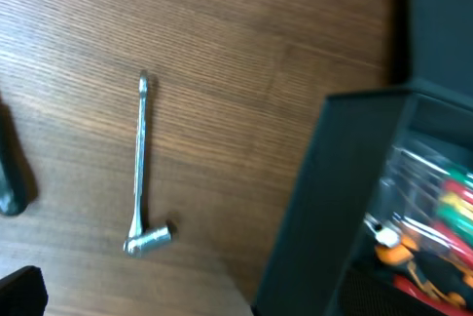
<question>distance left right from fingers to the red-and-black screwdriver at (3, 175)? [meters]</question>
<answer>Left 0.122 m.</answer>
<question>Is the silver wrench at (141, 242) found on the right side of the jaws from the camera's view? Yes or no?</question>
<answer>No.</answer>
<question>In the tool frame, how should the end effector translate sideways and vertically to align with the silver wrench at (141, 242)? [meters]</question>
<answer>Left 0.038 m / down 0.074 m.</answer>
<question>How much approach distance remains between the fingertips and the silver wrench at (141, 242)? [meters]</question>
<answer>0.109 m.</answer>
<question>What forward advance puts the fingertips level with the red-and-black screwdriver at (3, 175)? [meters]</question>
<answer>0.107 m.</answer>
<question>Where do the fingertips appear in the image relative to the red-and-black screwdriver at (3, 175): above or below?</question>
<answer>Below.</answer>
